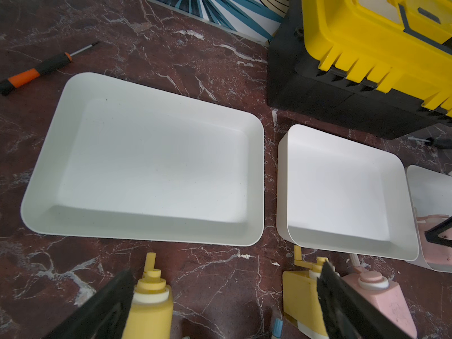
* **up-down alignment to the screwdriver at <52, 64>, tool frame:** Up by 91 millimeters
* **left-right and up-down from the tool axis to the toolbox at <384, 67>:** Right by 210 millimeters, up by 87 millimeters
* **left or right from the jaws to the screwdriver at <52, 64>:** Left
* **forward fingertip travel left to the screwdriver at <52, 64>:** 234 millimeters
